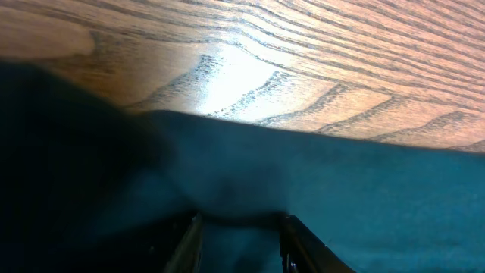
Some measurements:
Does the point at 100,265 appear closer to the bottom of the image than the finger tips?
Yes.
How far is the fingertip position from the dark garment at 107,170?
I estimate 0.054 m.
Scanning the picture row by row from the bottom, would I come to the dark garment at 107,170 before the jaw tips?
No.
